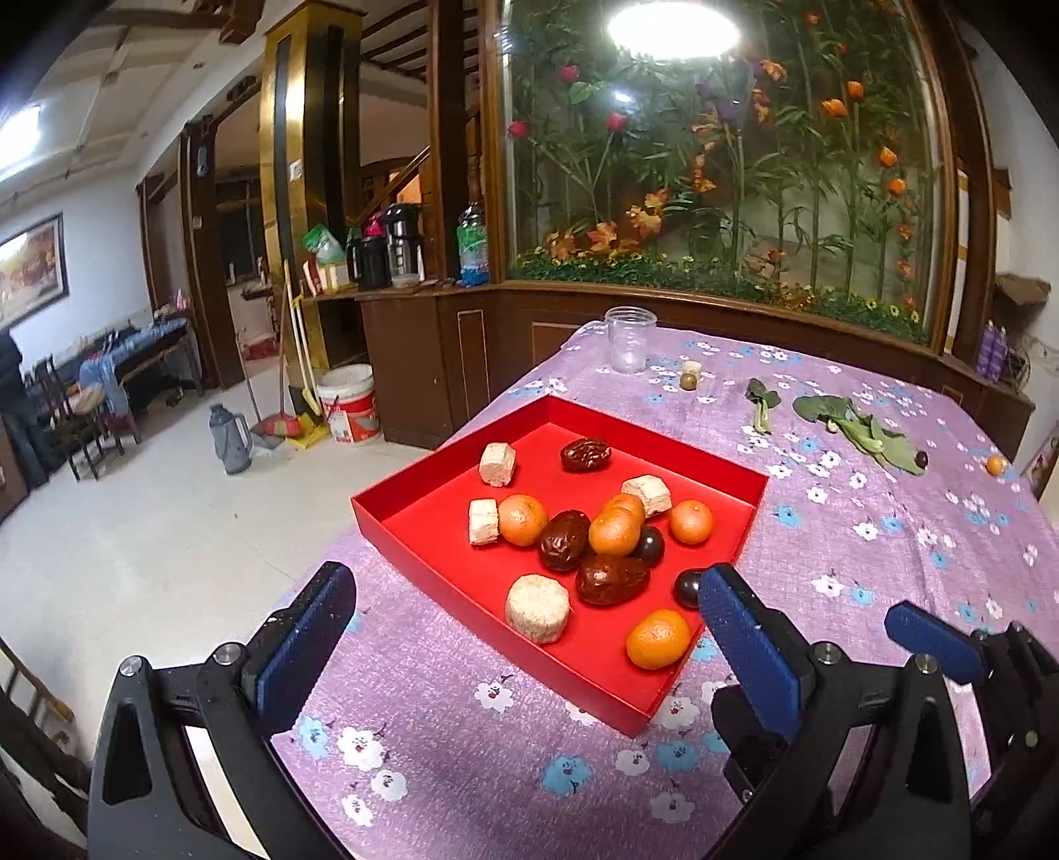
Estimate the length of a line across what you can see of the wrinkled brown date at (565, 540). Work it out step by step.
Real size ≈ 3.0 cm
Endpoints: (545, 528), (584, 552)
Size in pixels = sqrt((584 - 545)^2 + (552 - 528)^2) = 46 px
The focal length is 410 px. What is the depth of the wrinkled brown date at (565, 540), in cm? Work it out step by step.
Distance = focal length * real size / size in pixels = 410 * 3.0 / 46 = 26.7 cm
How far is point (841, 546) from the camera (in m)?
0.259
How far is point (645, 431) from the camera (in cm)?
36.3
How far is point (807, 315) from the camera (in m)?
1.139
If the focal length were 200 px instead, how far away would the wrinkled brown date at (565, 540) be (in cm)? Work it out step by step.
Distance = focal length * real size / size in pixels = 200 * 3.0 / 46 = 13.0 cm
